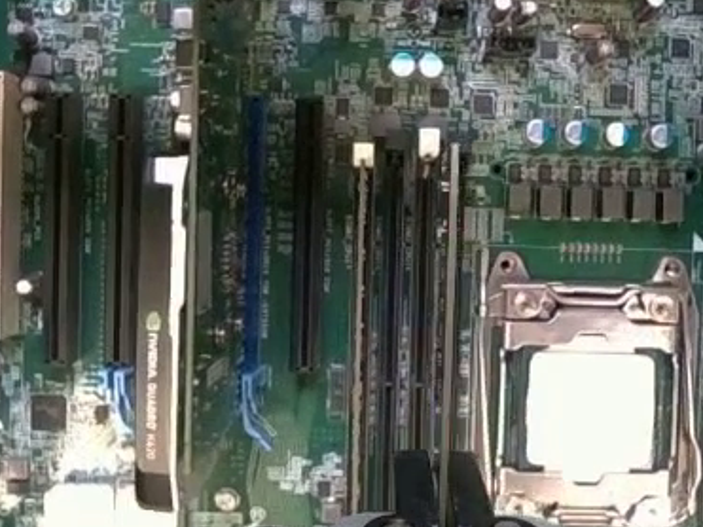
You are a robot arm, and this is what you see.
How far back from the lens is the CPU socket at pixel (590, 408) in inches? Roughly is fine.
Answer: 10 in
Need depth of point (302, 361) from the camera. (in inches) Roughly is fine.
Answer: 10 in
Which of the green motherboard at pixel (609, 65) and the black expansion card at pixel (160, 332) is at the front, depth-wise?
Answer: The black expansion card
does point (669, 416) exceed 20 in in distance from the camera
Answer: No
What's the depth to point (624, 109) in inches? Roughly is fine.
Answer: 10 in
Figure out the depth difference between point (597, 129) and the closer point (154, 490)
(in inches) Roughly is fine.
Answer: 2 in
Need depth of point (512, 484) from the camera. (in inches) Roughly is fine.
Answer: 10 in
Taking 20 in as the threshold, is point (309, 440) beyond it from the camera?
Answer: No
